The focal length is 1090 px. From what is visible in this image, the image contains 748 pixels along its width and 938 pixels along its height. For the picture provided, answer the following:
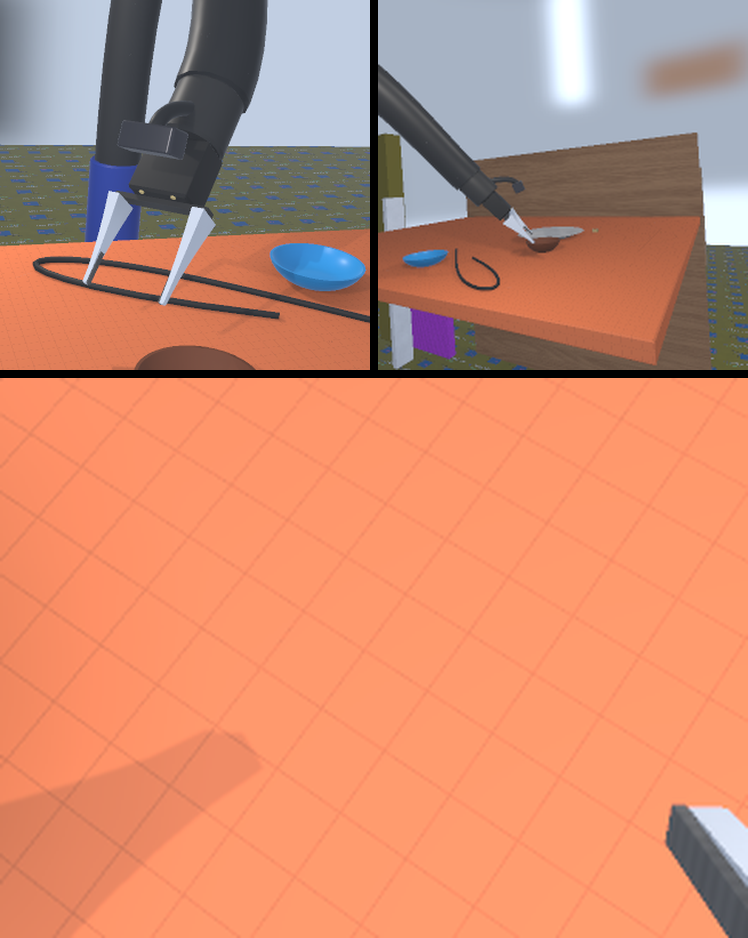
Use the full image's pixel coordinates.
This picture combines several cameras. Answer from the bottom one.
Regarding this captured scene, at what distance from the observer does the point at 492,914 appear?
6.82 inches

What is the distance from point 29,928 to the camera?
0.556 ft

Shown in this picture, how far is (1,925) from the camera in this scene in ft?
0.56

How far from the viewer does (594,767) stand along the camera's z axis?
0.596 ft

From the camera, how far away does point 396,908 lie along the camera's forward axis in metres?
0.17

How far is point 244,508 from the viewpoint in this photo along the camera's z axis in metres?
0.20
